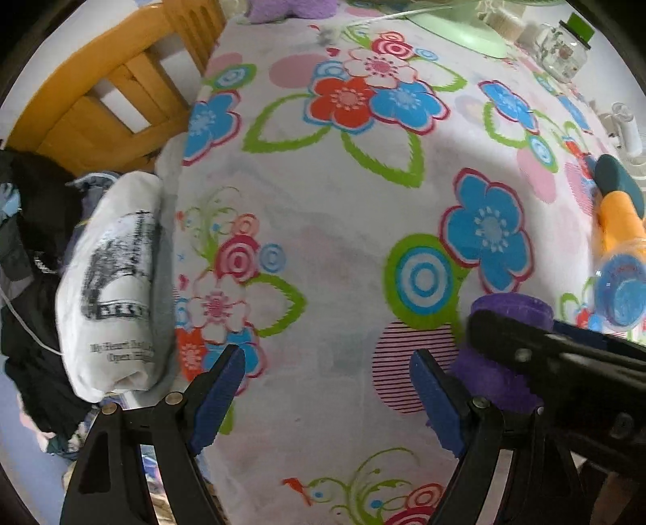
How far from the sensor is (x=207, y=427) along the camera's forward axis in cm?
6.8

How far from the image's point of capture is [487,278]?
13.8cm

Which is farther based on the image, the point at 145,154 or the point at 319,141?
the point at 145,154

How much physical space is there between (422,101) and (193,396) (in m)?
0.248

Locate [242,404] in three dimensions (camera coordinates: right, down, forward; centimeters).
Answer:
(-5.1, 7.5, 13.3)

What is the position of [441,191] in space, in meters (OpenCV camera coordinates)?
(0.078, -0.061, 0.146)

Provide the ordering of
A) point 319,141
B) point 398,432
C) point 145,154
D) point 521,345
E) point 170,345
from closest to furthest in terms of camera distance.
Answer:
point 521,345, point 398,432, point 319,141, point 170,345, point 145,154

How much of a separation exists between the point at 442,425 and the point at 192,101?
615 mm

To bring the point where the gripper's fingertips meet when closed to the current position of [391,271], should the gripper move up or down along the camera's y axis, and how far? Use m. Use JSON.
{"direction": "up", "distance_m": 0.041}

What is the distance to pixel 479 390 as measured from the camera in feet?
0.293

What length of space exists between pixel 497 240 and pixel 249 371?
183 mm

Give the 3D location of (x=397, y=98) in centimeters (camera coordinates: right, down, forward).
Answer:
(6.0, -15.1, 15.8)

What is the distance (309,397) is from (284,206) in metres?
0.115

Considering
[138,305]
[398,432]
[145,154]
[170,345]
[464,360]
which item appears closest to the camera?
[464,360]

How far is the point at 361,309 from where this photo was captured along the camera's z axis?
13.8 centimetres

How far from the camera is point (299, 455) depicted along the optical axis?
0.128 m

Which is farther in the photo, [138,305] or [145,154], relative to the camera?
[145,154]

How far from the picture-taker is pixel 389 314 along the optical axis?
138 millimetres

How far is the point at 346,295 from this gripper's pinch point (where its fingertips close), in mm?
31

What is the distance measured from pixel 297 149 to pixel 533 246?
0.191 m

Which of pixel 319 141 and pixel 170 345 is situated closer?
pixel 319 141

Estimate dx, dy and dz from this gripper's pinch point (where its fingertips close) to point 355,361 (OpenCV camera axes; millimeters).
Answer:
(17, 10, 4)

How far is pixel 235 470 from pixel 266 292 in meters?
0.128

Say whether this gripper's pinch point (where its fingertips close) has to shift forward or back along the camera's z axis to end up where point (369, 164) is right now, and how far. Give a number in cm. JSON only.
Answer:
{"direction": "forward", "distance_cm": 1.9}

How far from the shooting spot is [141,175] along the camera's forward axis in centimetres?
32.6

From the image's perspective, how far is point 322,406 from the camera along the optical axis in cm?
13.2

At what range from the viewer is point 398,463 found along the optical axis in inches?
4.91
